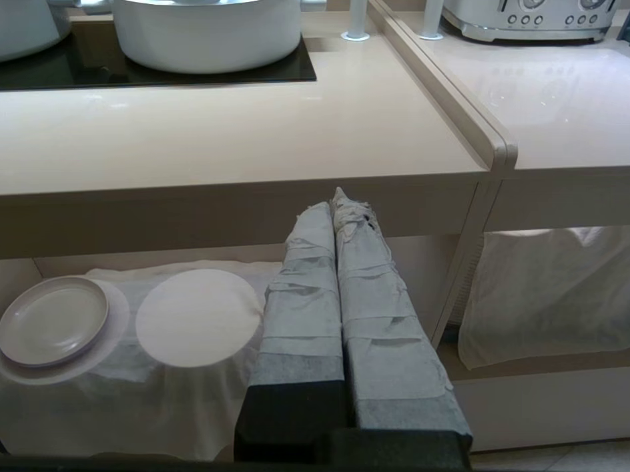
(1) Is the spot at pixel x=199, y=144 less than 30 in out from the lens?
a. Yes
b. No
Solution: a.
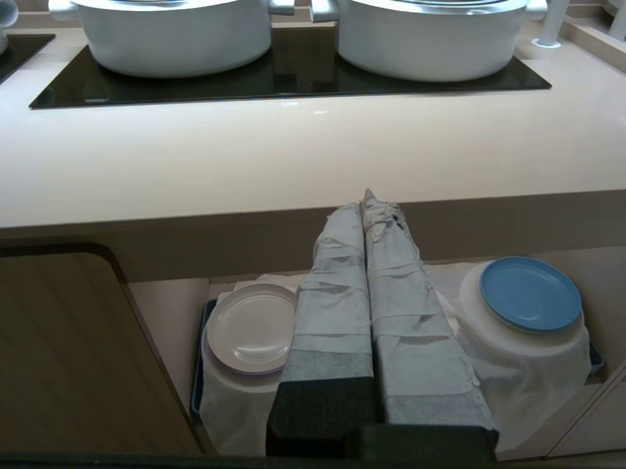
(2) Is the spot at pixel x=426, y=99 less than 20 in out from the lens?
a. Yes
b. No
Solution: b.
